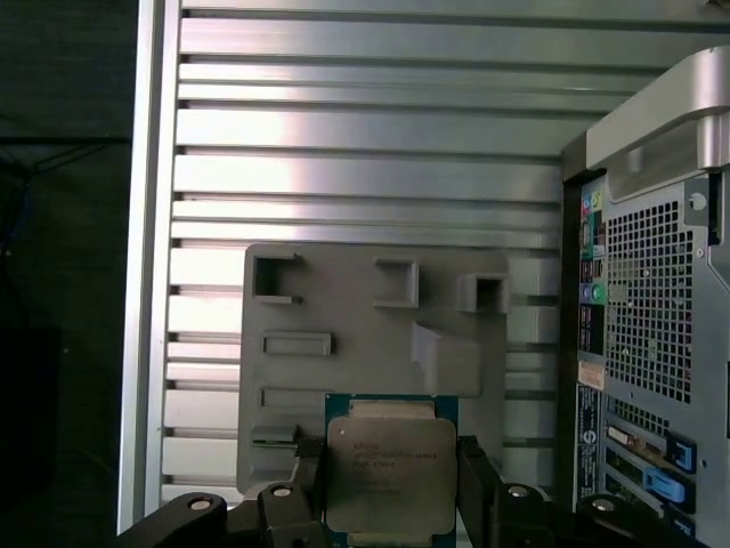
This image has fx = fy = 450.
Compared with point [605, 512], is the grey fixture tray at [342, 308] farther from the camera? yes
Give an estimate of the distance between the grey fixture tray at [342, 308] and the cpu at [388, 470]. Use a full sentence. From the grey fixture tray at [342, 308] to the cpu at [388, 470] it is 230 mm.
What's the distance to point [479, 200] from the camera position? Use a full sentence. The camera is separated from point [479, 200] by 383 mm.
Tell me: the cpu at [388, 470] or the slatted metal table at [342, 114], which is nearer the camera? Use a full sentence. When the cpu at [388, 470] and the slatted metal table at [342, 114] are compared by distance to the camera, the closer is the cpu.
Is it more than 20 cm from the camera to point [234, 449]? yes
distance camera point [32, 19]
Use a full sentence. From the viewpoint of this photo, point [32, 19] is 1277 mm away.
